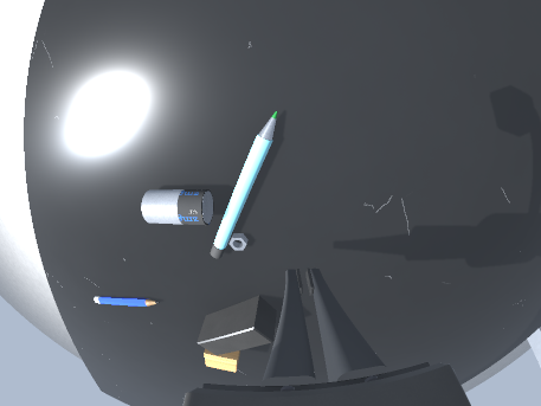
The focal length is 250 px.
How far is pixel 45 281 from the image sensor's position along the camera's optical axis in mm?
1518

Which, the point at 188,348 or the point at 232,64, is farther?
the point at 188,348

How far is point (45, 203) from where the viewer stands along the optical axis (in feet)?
0.68

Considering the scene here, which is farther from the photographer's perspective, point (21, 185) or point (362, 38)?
point (21, 185)

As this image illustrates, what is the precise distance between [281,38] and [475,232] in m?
0.23

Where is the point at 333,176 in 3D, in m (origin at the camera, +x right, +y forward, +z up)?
(0.044, 0.168, 0.018)

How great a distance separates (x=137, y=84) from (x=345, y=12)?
0.15m

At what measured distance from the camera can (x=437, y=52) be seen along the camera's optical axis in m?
0.12

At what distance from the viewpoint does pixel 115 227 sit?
211mm

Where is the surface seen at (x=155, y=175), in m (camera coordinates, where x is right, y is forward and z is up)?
(-0.091, 0.180, 0.022)

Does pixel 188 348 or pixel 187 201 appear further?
pixel 188 348

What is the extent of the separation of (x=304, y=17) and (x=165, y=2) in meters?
0.09

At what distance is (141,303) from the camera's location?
0.25 meters

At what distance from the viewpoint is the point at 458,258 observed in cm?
19.2

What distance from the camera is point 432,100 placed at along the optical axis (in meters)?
0.13

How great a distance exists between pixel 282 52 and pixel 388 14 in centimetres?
7.5

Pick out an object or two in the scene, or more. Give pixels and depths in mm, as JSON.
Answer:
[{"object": "nut", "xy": [238, 244], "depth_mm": 201}, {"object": "block", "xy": [238, 327], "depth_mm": 209}, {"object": "pen", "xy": [244, 186], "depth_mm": 166}, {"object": "pencil", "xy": [124, 301], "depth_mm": 258}, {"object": "battery", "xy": [178, 206], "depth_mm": 162}]

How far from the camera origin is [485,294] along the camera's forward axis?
215 mm
